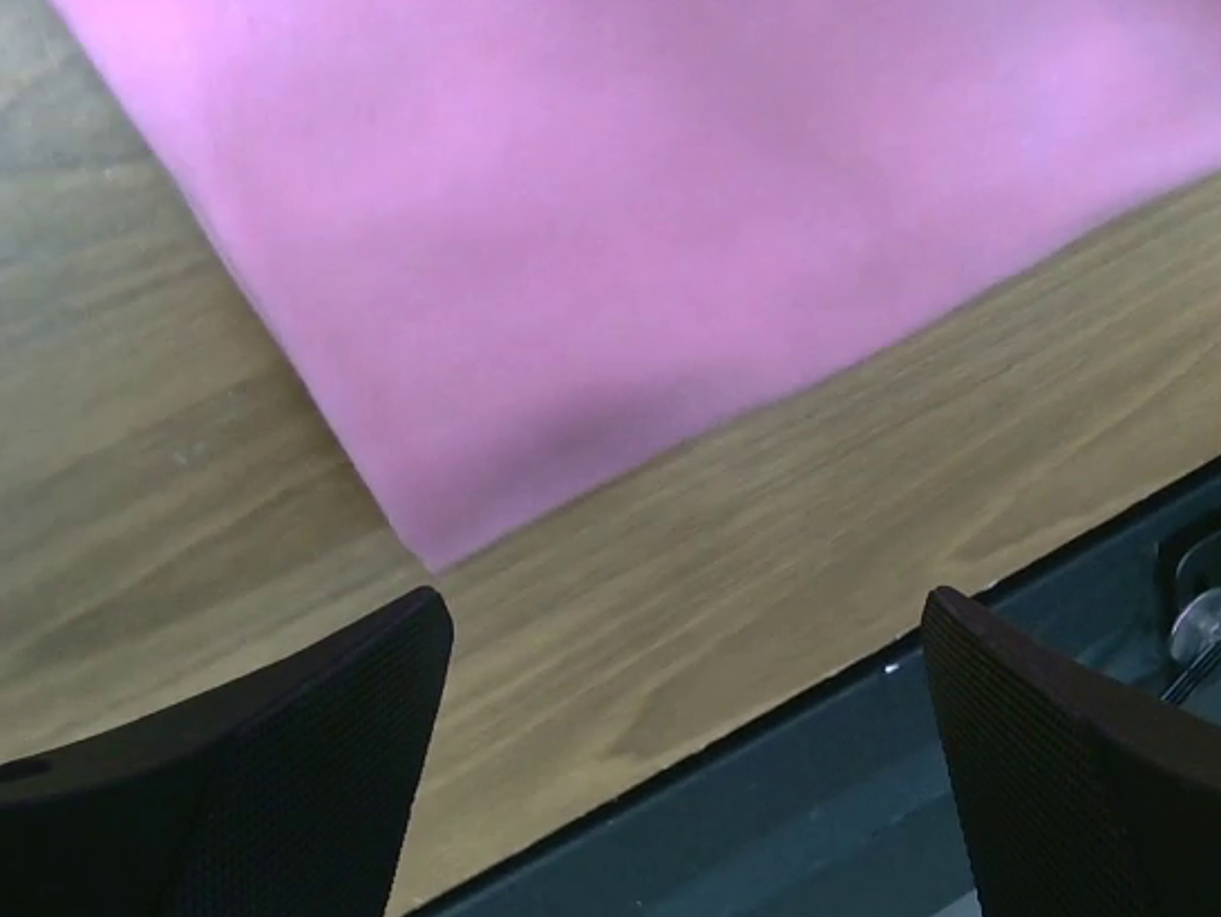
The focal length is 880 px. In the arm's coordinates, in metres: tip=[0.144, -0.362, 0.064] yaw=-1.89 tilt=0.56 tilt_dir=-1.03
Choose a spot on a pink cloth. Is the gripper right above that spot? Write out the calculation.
Pink cloth: at (549, 209)
Going straight down, the gripper lands at: (597, 489)
Offset right in the picture: about -0.008 m
Offset up in the picture: about 0.060 m
Picture right, in the arm's axes = (cos(yaw), sin(yaw)) = (cos(-1.89), sin(-1.89)) = (-0.314, -0.949)
Picture up, in the arm's axes = (-sin(yaw), cos(yaw)) = (0.949, -0.314)
Move = offset right * picture right + offset up * picture up = -0.008 * (-0.314, -0.949) + 0.060 * (0.949, -0.314) = (0.059, -0.011) m
Target = tip + move = (0.144, -0.362) + (0.059, -0.011) = (0.203, -0.373) m
Distance to move = sqrt(0.059^2 + (-0.011)^2) = 0.060 m
Lined up (within 0.02 m)? 0.060 >= 0.02, so no
